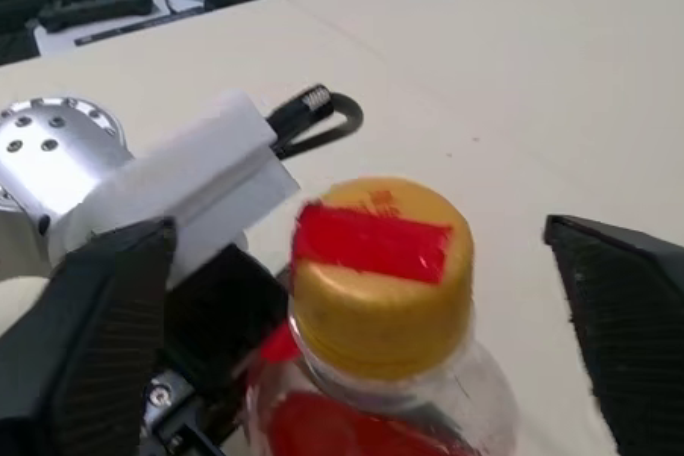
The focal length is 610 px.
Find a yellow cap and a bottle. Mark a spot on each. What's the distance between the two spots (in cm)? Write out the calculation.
Yellow cap: pixel (375, 326), depth ≈ 9.1 cm
Bottle: pixel (381, 414), depth ≈ 11.1 cm
Offset across the image ≈ 2.1 cm
Depth offset = 11.1 - 9.1 = 2.0 cm
Total distance = sqrt(offset across the image^2 + depth offset^2) = sqrt(2.1^2 + 2.0^2) = 2.9 cm
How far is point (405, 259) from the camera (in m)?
0.093
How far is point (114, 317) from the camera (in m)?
0.073
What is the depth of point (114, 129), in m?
0.224
